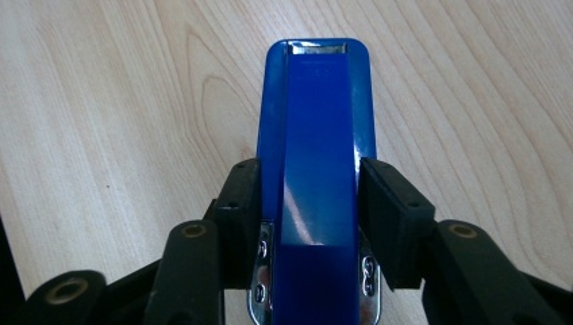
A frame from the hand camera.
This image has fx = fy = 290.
is the stapler at [318, 122] behind the spot at [457, 203] depth-wise
True or false?
Answer:
False
How far is the spot at [568, 109] from where the picture was taken in mm?
Answer:
134
The spot at [238, 308] is further than the spot at [402, 241] by how much in mm?
Answer:
64
What is the depth value of the spot at [180, 48] in mm?
Answer:
155
Straight-line distance, the stapler at [318, 122] to the spot at [497, 142] in mm?
Answer:
96
Looking at this photo, what's the depth of the spot at [450, 178] in mm?
Answer:
134
What's the camera depth reading for the spot at [497, 142] in mm?
Answer:
135
